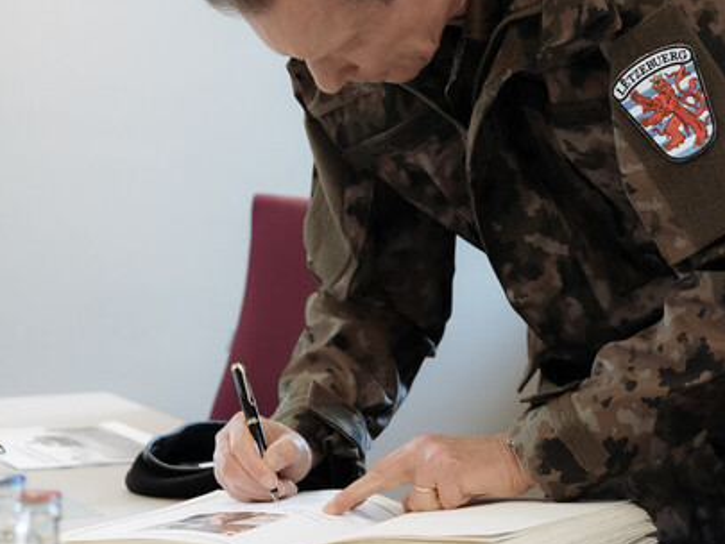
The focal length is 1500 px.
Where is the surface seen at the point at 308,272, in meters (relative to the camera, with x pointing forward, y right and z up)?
(2.30, -0.08, 0.00)

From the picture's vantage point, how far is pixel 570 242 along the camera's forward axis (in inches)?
54.9

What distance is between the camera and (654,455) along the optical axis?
3.98 feet

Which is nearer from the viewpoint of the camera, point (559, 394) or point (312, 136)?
point (559, 394)

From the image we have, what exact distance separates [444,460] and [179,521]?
223 mm

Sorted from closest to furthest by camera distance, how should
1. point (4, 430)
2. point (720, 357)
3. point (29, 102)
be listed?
point (720, 357) → point (4, 430) → point (29, 102)

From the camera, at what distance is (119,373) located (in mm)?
3448

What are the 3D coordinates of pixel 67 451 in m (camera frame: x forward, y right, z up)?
(1.91, -0.37, -0.22)

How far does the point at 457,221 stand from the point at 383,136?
0.11 meters

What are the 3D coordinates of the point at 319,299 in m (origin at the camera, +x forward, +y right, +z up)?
(1.61, -0.05, -0.03)

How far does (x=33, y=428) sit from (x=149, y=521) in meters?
0.87

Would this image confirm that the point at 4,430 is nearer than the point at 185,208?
Yes

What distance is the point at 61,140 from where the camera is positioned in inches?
132

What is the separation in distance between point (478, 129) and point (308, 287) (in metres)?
0.98

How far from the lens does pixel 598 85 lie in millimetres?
1301

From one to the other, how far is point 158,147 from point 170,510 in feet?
7.24

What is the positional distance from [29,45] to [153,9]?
28 centimetres

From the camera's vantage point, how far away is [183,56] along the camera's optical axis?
3430mm

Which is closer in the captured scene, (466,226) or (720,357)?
(720,357)

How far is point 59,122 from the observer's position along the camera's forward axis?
3.36m

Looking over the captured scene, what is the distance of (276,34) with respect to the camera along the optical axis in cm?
131

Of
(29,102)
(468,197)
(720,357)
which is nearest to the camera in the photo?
(720,357)

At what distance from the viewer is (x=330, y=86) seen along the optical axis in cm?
139
